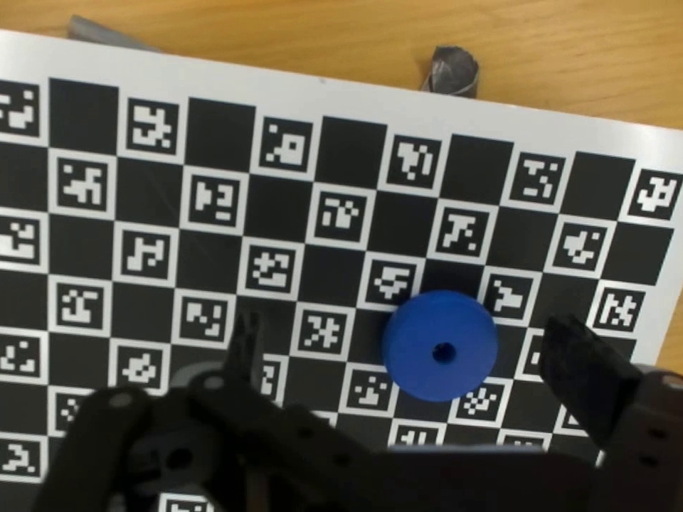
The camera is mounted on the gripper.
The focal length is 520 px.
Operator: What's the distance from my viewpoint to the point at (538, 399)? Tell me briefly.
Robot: From the viewpoint of this photo, the point at (538, 399) is 7.6in away.
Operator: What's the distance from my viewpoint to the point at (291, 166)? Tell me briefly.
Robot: From the viewpoint of this photo, the point at (291, 166) is 6.3in away.
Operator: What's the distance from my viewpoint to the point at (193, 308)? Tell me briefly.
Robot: From the viewpoint of this photo, the point at (193, 308) is 6.6in away.
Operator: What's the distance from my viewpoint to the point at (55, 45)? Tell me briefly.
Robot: From the viewpoint of this photo, the point at (55, 45) is 5.6in away.
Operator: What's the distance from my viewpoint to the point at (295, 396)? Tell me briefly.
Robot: From the viewpoint of this photo, the point at (295, 396) is 7.2in away.
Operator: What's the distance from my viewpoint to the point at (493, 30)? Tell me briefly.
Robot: From the viewpoint of this photo, the point at (493, 30) is 7.0in away.
